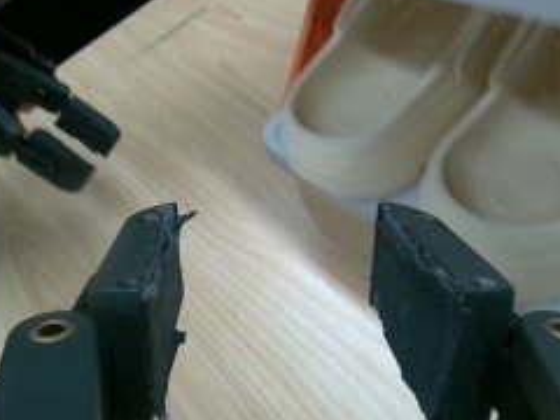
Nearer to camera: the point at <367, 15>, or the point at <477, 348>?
the point at <477, 348>
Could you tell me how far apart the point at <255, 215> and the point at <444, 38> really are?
roughly 6.1 inches
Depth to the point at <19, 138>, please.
roughly 10.3 inches
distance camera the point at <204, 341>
roughly 11.2 inches
